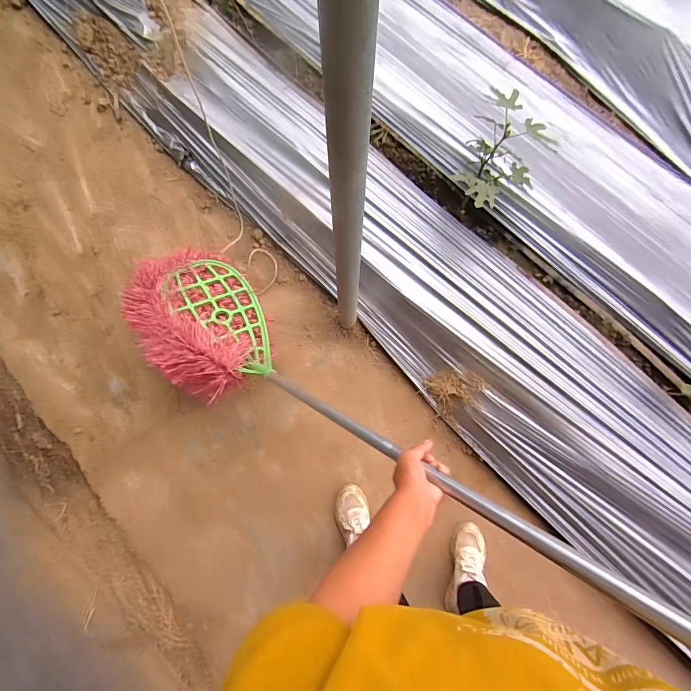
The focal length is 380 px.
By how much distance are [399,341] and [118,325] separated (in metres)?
1.012

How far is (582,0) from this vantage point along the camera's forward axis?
1543mm

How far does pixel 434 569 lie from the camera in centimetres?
125.3

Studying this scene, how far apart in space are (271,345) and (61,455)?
90.7cm

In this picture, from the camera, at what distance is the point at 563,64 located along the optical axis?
1.609 metres

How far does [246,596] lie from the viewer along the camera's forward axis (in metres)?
1.215

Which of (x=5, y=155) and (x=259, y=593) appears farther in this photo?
(x=5, y=155)

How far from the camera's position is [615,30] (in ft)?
4.923

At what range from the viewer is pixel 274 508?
1270mm

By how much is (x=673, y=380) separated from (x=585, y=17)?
4.899 ft

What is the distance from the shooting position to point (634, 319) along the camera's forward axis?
1248 millimetres

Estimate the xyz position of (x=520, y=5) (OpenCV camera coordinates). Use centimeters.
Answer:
(74.7, -144.9, 161.6)

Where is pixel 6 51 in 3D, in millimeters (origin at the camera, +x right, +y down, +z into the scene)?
(-1394, -1207, 1558)

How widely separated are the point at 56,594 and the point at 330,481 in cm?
89.5

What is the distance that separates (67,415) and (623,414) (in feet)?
6.131

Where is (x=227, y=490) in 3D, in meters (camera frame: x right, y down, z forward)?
(-0.397, 0.486, 1.273)

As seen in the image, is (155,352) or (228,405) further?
(228,405)

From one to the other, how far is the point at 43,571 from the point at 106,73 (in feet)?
6.011

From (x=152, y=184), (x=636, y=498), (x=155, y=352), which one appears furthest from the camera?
(x=152, y=184)

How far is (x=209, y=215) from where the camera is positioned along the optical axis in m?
1.447

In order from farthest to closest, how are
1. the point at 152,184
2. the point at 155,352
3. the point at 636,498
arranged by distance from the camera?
the point at 152,184 > the point at 636,498 > the point at 155,352

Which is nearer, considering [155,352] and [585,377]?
[155,352]

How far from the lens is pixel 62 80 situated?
1543 millimetres
